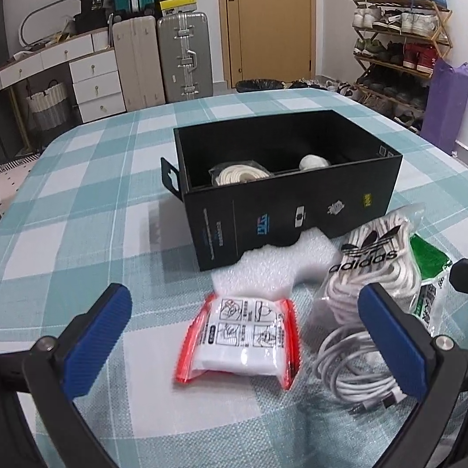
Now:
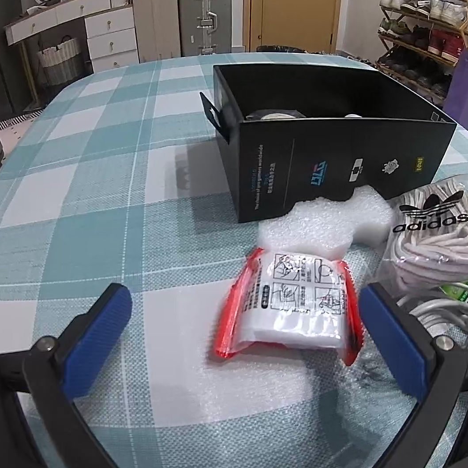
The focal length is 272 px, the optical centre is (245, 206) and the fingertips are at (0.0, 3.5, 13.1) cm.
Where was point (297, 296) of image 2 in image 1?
[238, 333]
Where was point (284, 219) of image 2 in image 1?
[233, 268]
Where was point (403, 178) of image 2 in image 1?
[353, 214]
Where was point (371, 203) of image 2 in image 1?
[315, 245]
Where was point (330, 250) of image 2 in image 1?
[271, 292]
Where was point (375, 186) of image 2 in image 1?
[322, 227]
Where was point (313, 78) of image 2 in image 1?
[268, 127]
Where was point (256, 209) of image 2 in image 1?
[212, 259]
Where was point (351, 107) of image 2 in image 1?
[311, 147]
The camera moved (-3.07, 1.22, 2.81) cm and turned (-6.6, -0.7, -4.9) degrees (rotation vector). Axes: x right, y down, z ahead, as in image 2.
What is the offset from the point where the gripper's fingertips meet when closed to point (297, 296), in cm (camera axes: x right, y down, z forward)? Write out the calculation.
Match in image 1: (238, 333)
Lens distortion: significant, but it mostly cancels in the depth
Corrected for the turn = (238, 333) rotated by (6.6, 0.7, 4.9) degrees = (233, 296)
Disparity in x = 233 - 297 = -64 px
Pixels from centre = 233 - 245 = -12 px
Depth = (focal length × move right - pixels from centre × move ahead) / disparity = (272 × (-3.07) - (-12) × 2.81) / (-64) = (-835.04 - (-33.72)) / (-64) = -801.32 / (-64) = 12.5 cm
Right of the camera ≈ 2.5 cm
Down from the camera ≈ 4.4 cm
From the fingertips = (right, down, depth) - fingertips = (2.5, 4.4, 12.5) - (0.0, 3.5, 13.1) = (2.5, 0.9, -0.6) cm
Between the fingers? maybe
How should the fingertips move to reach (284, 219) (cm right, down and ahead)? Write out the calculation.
Match in image 1: (233, 268)
Lens distortion: small
Corrected for the turn = (233, 268) rotated by (6.6, 0.7, 4.9) degrees = (233, 235)
Disparity in x = 233 - 284 = -51 px
Pixels from centre = 233 - 245 = -12 px
Depth = (focal length × move right - pixels from centre × move ahead) / disparity = (272 × (-3.07) - (-12) × 2.81) / (-51) = (-835.04 - (-33.72)) / (-51) = -801.32 / (-51) = 15.7 cm
Right of the camera = (x - centre x) × depth / focal length = (284 - 245) × 15.7 / 272 = 2.3 cm
Down from the camera = (y - centre y) × depth / focal length = (219 - 206) × 15.7 / 272 = 0.8 cm
From the fingertips = (right, down, depth) - fingertips = (2.3, 0.8, 15.7) - (0.0, 3.5, 13.1) = (2.3, -2.7, 2.6) cm
Between the fingers? no
